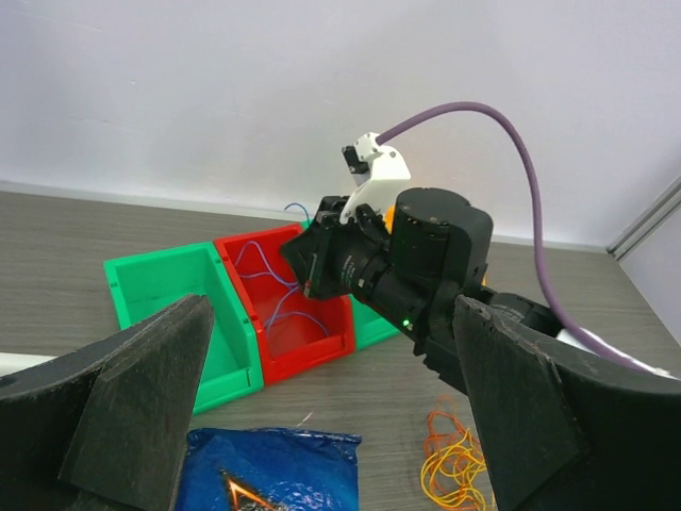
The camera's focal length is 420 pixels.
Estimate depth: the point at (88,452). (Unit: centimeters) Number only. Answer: 7.6
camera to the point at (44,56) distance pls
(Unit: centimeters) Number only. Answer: 49.6
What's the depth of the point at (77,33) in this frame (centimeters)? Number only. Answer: 48.3
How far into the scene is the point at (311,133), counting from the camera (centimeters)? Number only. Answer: 61.8
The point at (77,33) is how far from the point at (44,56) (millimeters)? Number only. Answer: 54
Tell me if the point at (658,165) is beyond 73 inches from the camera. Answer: no
